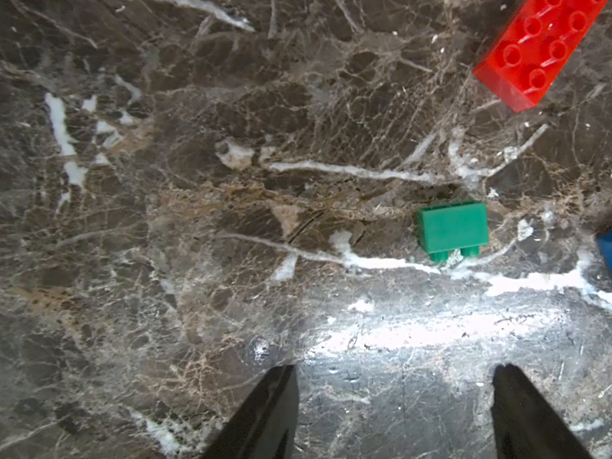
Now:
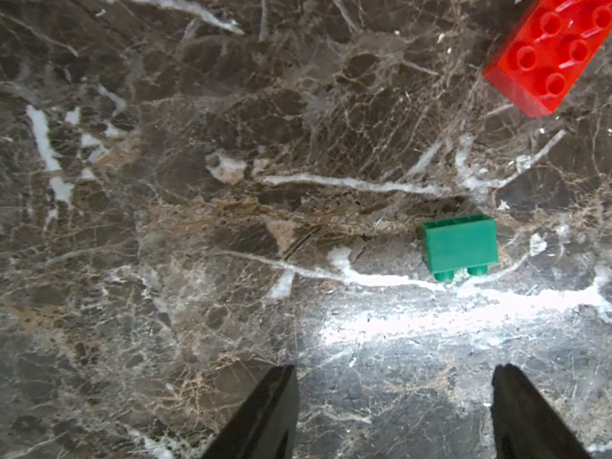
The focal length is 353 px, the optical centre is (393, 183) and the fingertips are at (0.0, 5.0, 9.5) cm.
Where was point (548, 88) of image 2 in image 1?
[531, 82]
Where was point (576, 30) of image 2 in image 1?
[555, 32]
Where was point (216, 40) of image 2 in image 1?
[228, 36]
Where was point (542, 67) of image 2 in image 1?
[525, 64]
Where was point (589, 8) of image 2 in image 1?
[566, 13]
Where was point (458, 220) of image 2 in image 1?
[451, 206]
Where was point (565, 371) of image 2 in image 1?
[552, 351]
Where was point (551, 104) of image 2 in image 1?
[534, 97]
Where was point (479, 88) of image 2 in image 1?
[470, 85]
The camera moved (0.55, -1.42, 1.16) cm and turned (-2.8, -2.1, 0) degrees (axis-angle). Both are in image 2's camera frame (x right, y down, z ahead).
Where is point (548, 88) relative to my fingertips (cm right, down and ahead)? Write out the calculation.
In image 1: (531, 82)
Lens distortion: small, but non-square pixels can throw off triangulation
Depth by eye ~ 14.5 cm
Right of the camera ~ 6.4 cm
Down from the camera ~ -3.7 cm
From the fingertips = (right, down, depth) - fingertips = (6.4, -3.7, 14.5) - (0.0, 5.0, 9.5) = (6.4, -8.7, 5.0) cm
Between the fingers? no
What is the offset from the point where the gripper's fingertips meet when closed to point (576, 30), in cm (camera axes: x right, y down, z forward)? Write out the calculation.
In image 1: (555, 32)
Lens distortion: small, but non-square pixels can throw off triangulation
Depth by eye ~ 14.9 cm
Right of the camera ~ 7.8 cm
Down from the camera ~ -6.1 cm
From the fingertips = (right, down, depth) - fingertips = (7.8, -6.1, 14.9) - (0.0, 5.0, 9.5) = (7.8, -11.1, 5.4) cm
Between the fingers? no
